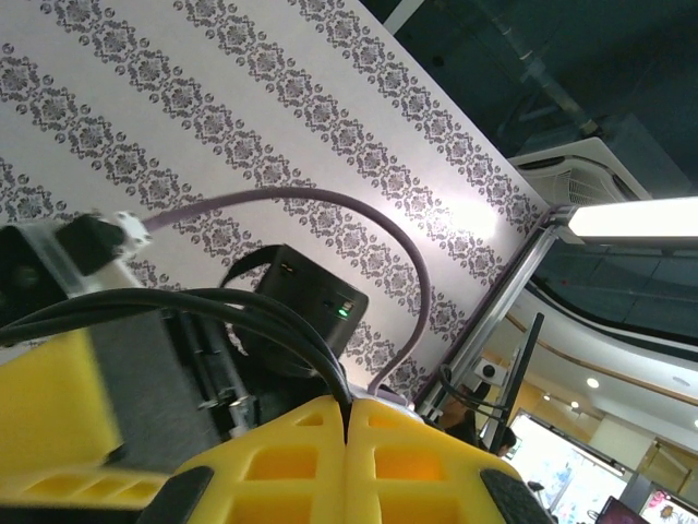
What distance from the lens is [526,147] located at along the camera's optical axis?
2841 millimetres

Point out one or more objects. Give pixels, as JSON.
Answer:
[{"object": "black cable", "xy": [218, 296]}]

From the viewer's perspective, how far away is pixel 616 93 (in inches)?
91.08

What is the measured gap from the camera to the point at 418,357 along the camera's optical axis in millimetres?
828

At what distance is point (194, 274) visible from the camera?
27.26 inches

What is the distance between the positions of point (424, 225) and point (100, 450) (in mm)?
746

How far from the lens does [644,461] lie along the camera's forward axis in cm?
363.7

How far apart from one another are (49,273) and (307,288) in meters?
0.115

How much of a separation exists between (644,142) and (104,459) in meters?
2.727

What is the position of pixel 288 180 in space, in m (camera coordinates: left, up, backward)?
(0.090, 0.143, -0.723)

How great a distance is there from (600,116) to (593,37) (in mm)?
428

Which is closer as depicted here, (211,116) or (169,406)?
(169,406)

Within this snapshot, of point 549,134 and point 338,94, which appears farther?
point 549,134

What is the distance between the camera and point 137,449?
4.30 inches

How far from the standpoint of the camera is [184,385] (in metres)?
0.130

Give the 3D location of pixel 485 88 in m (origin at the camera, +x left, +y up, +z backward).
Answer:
(-0.956, 1.171, -2.830)

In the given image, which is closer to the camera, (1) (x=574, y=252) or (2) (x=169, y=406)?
(2) (x=169, y=406)

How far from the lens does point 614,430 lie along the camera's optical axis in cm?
390.8
